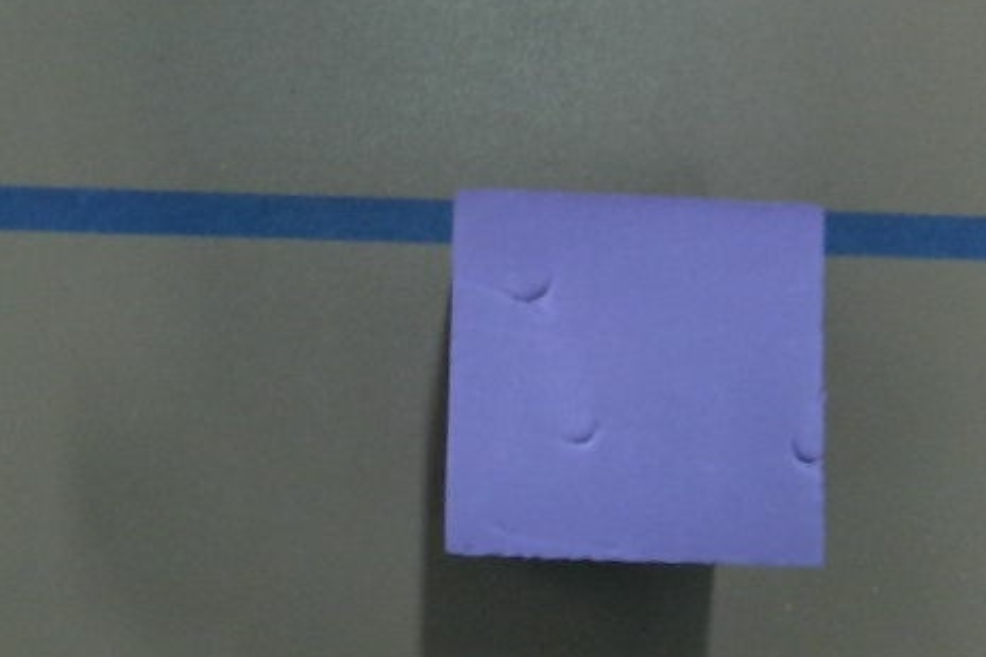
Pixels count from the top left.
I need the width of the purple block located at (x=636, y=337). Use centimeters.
6.0 cm
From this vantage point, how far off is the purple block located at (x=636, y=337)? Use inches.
6.3 in
